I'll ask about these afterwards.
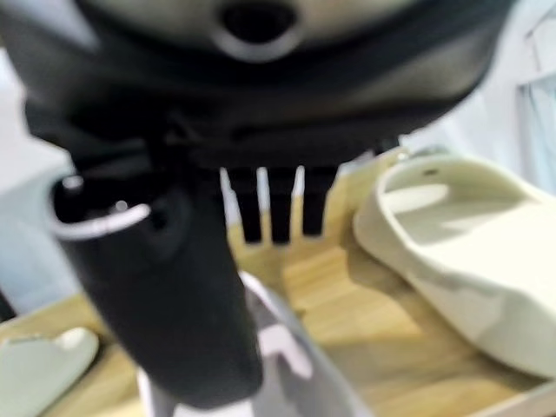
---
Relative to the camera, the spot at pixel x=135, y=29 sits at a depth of 41 millimeters.
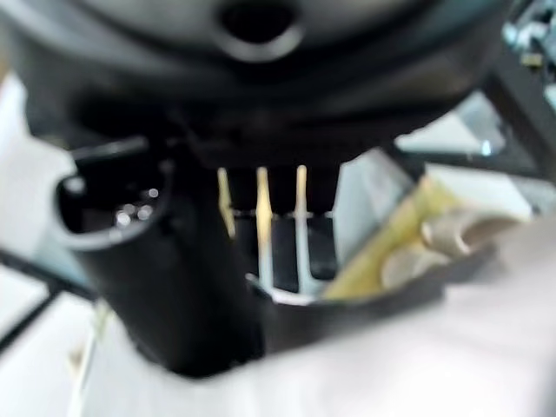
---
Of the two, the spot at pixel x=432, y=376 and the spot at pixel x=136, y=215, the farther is the spot at pixel x=432, y=376.
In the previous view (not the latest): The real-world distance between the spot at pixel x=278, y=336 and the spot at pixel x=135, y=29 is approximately 138 millimeters.
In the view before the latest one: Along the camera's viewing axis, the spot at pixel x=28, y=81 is 44 millimeters out.
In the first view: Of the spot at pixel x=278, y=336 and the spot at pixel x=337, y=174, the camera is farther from the spot at pixel x=278, y=336.
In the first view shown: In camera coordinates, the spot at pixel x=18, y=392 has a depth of 197 millimeters.
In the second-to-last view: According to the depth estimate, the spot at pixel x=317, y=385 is 110 millimeters from the camera.
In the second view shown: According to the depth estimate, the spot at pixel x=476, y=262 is 109 millimeters from the camera.
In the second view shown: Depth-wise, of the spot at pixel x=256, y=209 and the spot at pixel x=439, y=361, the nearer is the spot at pixel x=439, y=361.
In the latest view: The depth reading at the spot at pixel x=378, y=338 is 82 millimeters.
